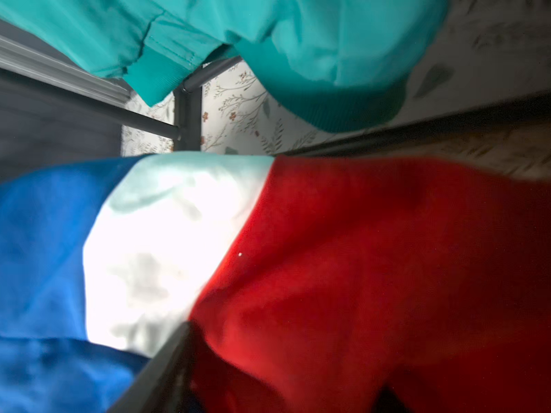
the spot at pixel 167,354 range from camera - 76 mm
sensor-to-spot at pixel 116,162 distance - 84 mm
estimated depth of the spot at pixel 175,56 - 162 mm
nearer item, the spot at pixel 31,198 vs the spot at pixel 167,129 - the spot at pixel 31,198
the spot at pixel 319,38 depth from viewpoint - 72 mm
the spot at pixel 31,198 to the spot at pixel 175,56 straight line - 130 mm
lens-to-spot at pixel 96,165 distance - 84 mm
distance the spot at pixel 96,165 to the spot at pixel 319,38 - 89 mm
